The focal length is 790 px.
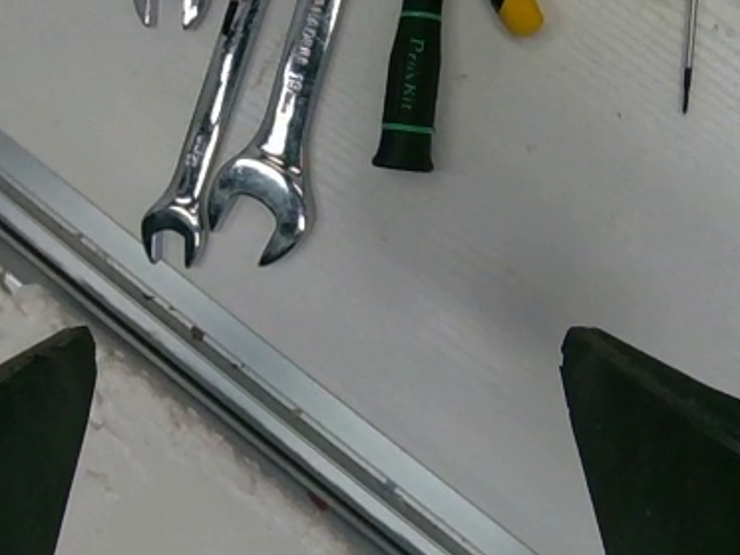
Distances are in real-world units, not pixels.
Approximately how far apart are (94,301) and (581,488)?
0.628ft

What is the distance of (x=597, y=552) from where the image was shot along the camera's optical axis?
0.879 ft

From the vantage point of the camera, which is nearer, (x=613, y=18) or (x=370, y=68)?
(x=613, y=18)

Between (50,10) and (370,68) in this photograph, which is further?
(50,10)

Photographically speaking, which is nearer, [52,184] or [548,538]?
[548,538]

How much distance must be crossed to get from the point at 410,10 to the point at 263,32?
0.055 meters

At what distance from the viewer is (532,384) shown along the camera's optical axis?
0.860ft

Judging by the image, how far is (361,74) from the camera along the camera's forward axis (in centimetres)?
25.6

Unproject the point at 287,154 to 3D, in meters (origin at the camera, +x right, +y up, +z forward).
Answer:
(-0.028, 0.042, 0.264)

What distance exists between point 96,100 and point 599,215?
18.2 cm

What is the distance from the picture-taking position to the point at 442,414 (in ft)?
0.892

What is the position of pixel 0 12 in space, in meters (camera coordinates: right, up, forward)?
(-0.141, 0.101, 0.285)

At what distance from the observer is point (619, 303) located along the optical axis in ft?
0.821

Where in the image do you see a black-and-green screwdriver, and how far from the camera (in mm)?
[418, 24], 236 mm

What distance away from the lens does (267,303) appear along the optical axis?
0.280 m

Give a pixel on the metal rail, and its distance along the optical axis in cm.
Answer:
(88, 285), 30.2 cm

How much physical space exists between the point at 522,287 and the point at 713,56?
9.0 cm

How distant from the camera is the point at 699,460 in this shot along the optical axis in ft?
0.320

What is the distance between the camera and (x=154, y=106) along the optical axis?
10.88 inches
